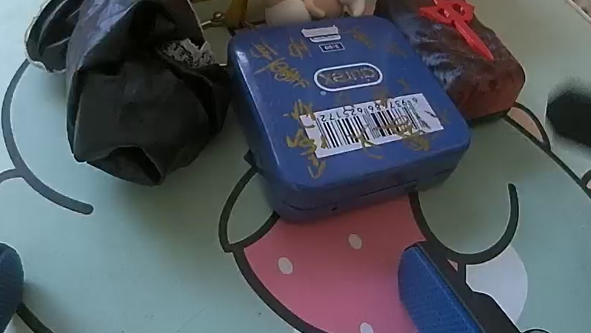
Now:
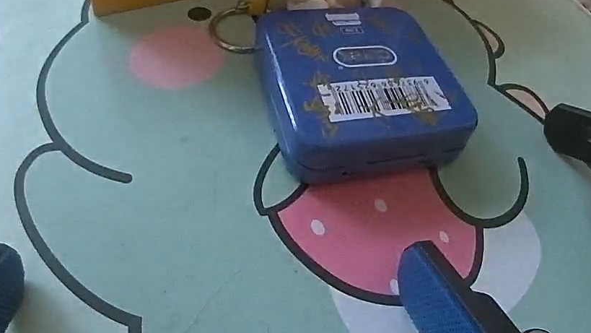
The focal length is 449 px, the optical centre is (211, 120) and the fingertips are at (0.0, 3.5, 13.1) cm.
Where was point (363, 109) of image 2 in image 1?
[350, 139]
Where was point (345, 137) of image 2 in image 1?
[334, 174]
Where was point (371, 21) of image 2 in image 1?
[353, 35]
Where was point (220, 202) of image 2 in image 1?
[181, 238]
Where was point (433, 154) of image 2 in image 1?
[422, 178]
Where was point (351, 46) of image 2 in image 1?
[332, 66]
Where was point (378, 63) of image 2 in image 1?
[363, 83]
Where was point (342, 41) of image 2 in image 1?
[323, 61]
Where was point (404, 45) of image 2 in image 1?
[390, 61]
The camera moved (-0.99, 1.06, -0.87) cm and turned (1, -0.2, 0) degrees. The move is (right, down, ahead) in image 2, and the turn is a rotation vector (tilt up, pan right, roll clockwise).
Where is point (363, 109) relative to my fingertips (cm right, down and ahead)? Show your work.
In image 1: (350, 139)
Lens distortion: small
With the camera's turn undone = (350, 139) rotated by (-1, 0.2, 0) degrees = (352, 147)
Parallax in y = 147 - 109 = 38 px
Pixels from centre = 147 - 120 = 27 px
Depth = (focal length * move down - pixels from centre * move ahead) / parallax = (449 * 1.06 - 27 * (-0.87)) / 38 = (475.94 - (-23.49)) / 38 = 499.43 / 38 = 13.1 cm
Right of the camera ~ 4.6 cm
Down from the camera ~ -0.4 cm
Offset = (right, down, depth) - fingertips = (4.6, -0.4, 13.1) - (0.0, 3.5, 13.1) = (4.6, -3.9, 0.0) cm
If I closed now, would that point be between the fingertips? no
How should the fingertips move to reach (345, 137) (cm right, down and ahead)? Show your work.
In image 1: (334, 174)
Lens distortion: small
With the camera's turn undone = (334, 174) rotated by (-1, 0.2, 0) degrees = (336, 182)
Parallax in y = 182 - 137 = 45 px
Pixels from centre = 182 - 120 = 62 px
Depth = (focal length * move down - pixels from centre * move ahead) / parallax = (449 * 1.06 - 62 * (-0.87)) / 45 = (475.94 - (-53.94)) / 45 = 529.88 / 45 = 11.8 cm
Right of the camera = (x - centre x) * depth / focal length = (345 - 211) * 11.8 / 449 = 3.5 cm
Down from the camera = (y - centre y) * depth / focal length = (137 - 120) * 11.8 / 449 = 0.4 cm
Offset = (right, down, depth) - fingertips = (3.5, 0.4, 11.8) - (0.0, 3.5, 13.1) = (3.5, -3.1, -1.3) cm
If I closed now, would that point be between the fingertips? no
